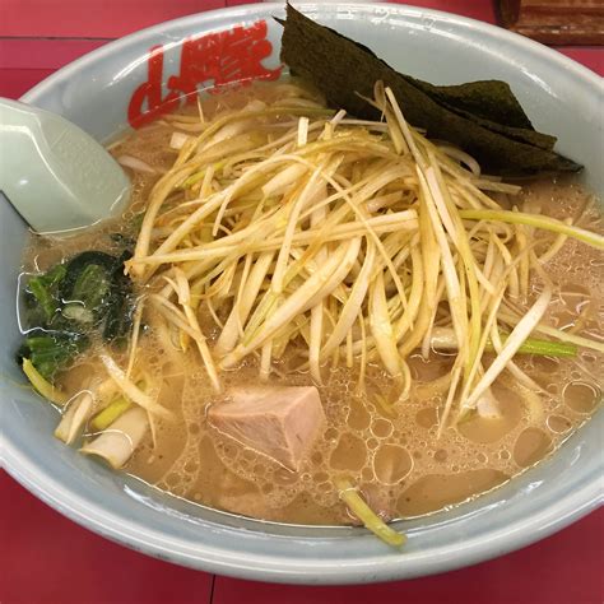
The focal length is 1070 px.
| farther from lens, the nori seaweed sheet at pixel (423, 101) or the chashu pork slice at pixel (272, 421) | nori seaweed sheet |
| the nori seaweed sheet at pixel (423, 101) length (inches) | 4 |
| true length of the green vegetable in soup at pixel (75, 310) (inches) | 2 |
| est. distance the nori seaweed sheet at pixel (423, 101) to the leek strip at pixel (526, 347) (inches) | 4 |
